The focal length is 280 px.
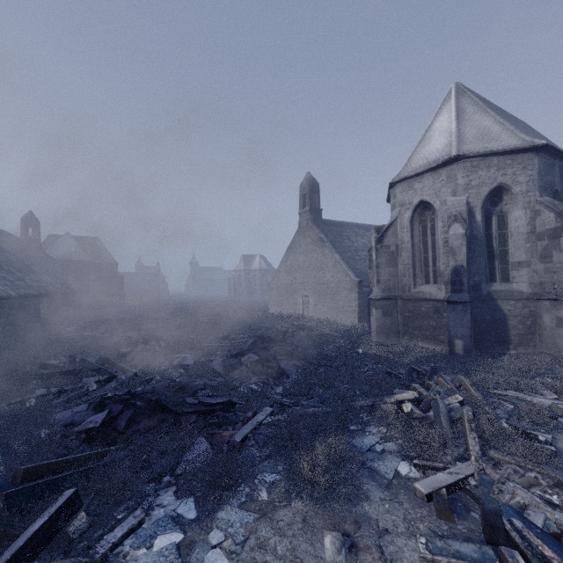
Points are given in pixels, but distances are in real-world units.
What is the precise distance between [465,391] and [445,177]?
8.27 m

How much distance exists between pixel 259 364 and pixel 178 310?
1094 inches

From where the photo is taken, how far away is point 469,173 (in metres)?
10.4

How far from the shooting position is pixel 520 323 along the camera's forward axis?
10.0 meters

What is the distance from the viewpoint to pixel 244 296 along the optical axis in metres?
76.5

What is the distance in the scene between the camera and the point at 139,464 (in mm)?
4266

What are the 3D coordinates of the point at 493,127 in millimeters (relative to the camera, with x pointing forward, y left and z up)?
(11141, -8373, 6110)

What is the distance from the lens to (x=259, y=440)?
5.16m

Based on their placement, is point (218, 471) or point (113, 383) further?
point (113, 383)

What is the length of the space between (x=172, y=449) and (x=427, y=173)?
1263cm

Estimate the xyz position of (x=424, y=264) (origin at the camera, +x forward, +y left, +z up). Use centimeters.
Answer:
(1220, -620, 74)

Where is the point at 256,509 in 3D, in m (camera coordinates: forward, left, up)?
(3.70, 0.33, -3.00)

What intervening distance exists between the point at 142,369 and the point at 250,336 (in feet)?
23.8

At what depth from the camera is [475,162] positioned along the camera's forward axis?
1037 cm

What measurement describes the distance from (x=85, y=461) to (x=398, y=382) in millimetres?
6739

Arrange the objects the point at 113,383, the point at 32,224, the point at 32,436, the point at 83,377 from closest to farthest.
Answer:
the point at 32,436
the point at 113,383
the point at 83,377
the point at 32,224

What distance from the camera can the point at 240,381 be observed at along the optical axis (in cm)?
810

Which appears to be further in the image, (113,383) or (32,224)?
(32,224)

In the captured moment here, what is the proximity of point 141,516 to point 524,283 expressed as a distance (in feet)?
41.6

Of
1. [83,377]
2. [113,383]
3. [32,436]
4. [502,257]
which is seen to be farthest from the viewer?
[502,257]

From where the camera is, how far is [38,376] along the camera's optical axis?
8594 millimetres

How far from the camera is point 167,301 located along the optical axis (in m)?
65.6

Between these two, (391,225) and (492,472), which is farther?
(391,225)
